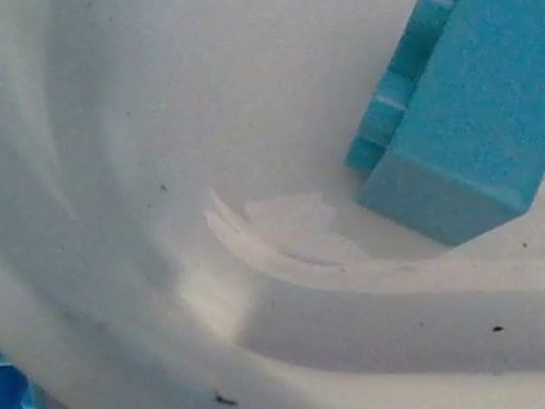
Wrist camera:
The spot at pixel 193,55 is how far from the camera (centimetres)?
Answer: 11.8 cm
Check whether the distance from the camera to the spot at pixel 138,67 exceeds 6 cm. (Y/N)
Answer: Y
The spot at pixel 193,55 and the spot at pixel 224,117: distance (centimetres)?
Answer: 1.2 cm
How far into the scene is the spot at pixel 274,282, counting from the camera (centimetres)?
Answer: 11.4 cm
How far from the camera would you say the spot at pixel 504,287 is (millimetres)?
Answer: 115 mm
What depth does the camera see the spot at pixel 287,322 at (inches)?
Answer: 4.5 in
